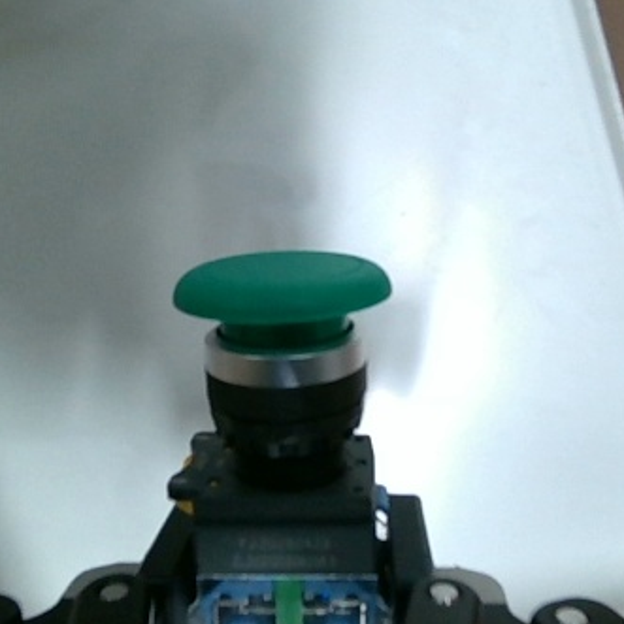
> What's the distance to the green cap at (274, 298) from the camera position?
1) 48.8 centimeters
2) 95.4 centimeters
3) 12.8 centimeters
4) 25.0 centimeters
3
